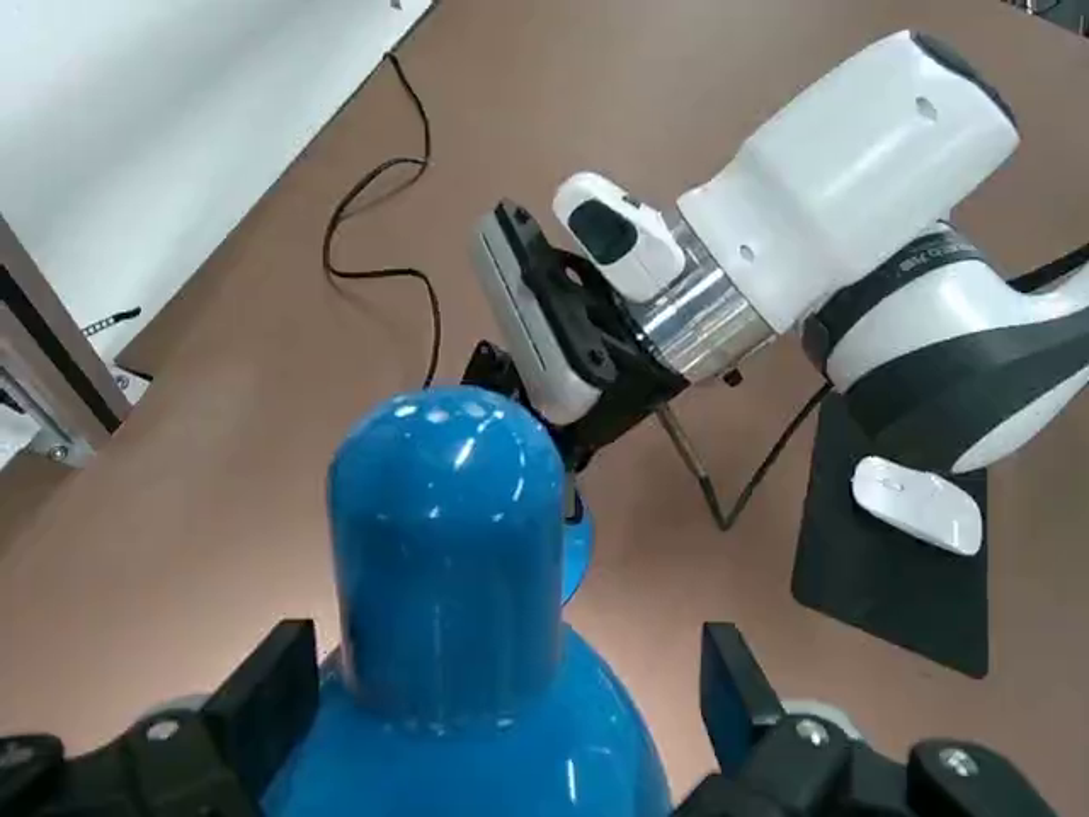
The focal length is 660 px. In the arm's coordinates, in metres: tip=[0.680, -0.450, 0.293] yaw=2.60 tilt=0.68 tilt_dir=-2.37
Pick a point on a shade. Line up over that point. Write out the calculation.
Shade: pixel (444, 611)
Going straight down, the gripper lands at: (512, 631)
Offset right in the image ~ -0.018 m
Offset up in the image ~ -0.004 m
Image right, in the arm's axes = (cos(yaw), sin(yaw)) = (cos(2.60), sin(2.60)) = (-0.857, 0.516)
Image up, in the arm's axes = (-sin(yaw), cos(yaw)) = (-0.516, -0.857)
Move = offset right * image right + offset up * image up = -0.018 * (-0.857, 0.516) + (-0.004) * (-0.516, -0.857) = (0.017, -0.006) m
New position = tip + move = (0.680, -0.450) + (0.017, -0.006) = (0.697, -0.456) m
Length of the move = sqrt(0.017**2 + (-0.006)**2) = 0.018 m
Lined up to begin with (within 0.02 m)? 0.018 < 0.02, so yes
